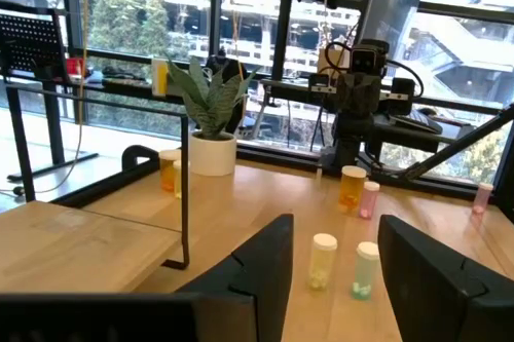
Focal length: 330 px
If the gripper's fingertips can go 20cm, is the white cap at (368, 248) too far away to reach in a straight line? Yes or no? Yes
Please state how far the yellowish bottle at (324, 242) has to travel left/right, up/down and forward/back, in directions relative to the camera, to get to the white cap at (368, 248). Use cm. A rough figure will do. Right by 5cm; down by 1cm; forward by 0cm
